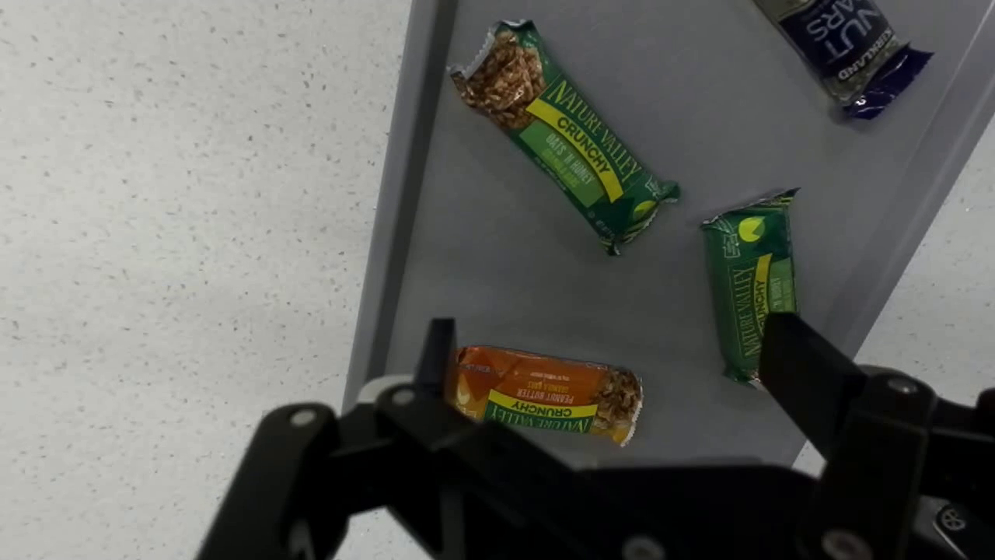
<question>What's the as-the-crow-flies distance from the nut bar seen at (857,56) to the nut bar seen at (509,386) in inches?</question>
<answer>9.7 in</answer>
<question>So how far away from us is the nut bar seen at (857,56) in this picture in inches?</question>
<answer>10.9 in</answer>
